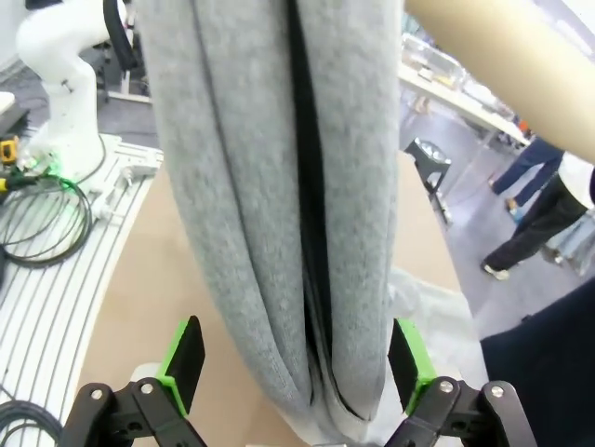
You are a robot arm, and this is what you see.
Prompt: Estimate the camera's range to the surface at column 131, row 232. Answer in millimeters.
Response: 447 mm.

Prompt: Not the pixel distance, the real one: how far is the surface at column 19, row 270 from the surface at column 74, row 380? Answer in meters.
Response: 0.252 m.

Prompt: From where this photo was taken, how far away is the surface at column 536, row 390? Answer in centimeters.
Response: 38.5 cm.

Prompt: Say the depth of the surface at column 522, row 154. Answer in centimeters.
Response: 258.5 cm.

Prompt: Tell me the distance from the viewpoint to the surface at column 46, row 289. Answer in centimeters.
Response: 47.4 cm.

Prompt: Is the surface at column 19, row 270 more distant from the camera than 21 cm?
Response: Yes.

